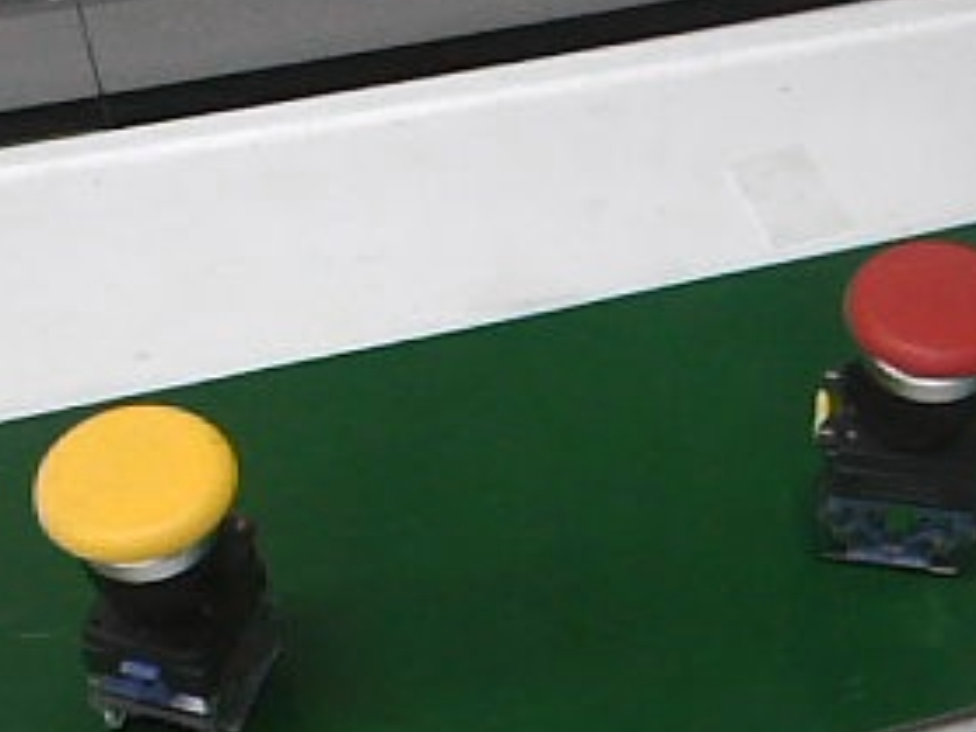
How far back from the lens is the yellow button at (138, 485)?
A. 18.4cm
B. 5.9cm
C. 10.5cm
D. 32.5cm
D.
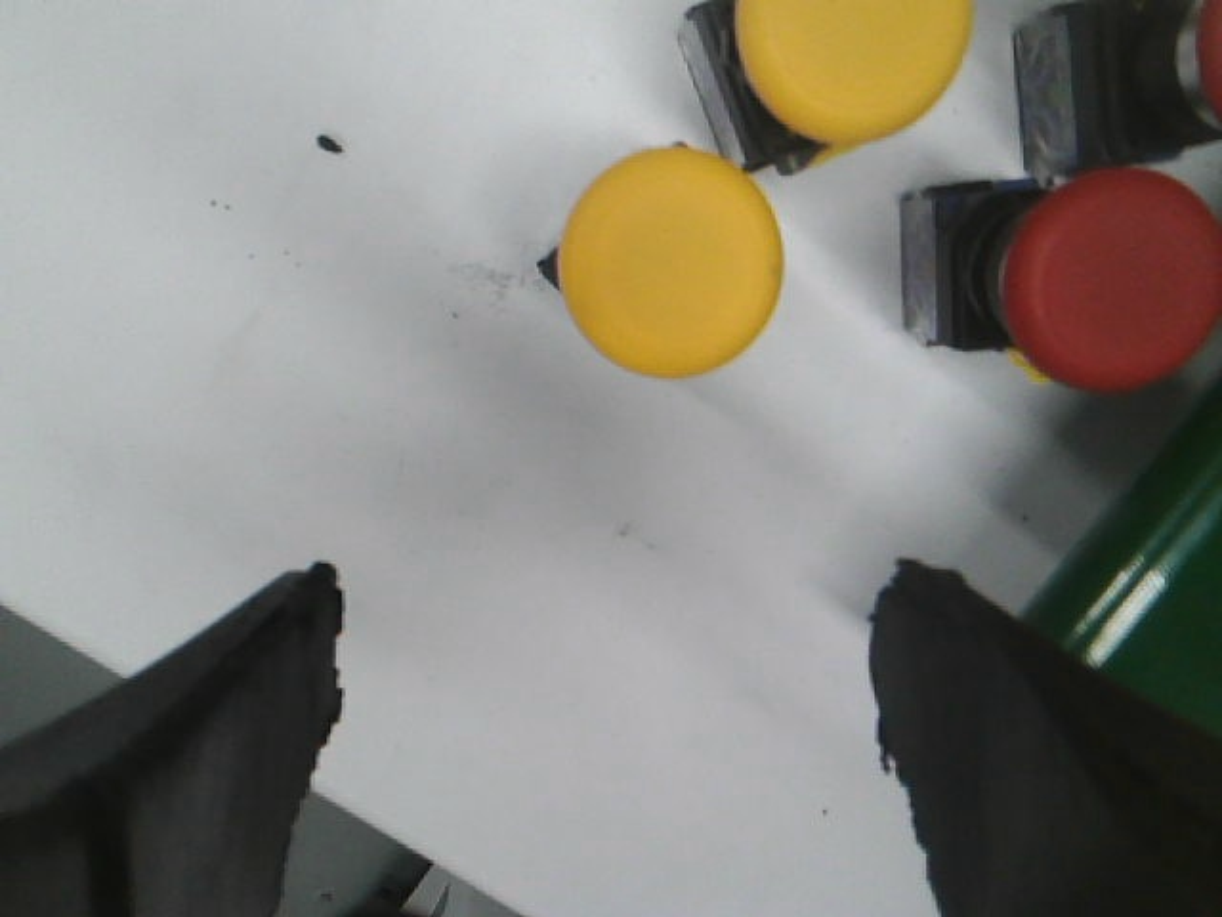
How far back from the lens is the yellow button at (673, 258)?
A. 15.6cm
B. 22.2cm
A.
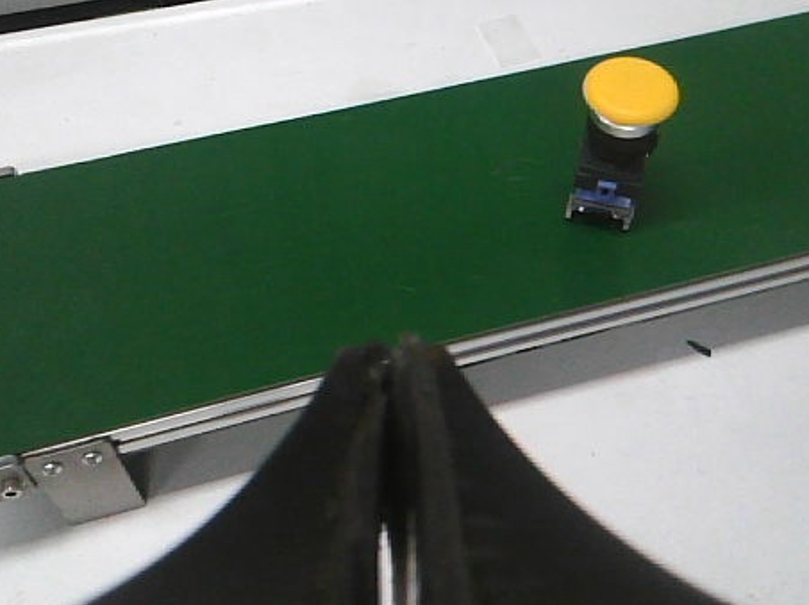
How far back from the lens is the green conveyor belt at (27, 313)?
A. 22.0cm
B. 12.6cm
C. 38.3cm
C.
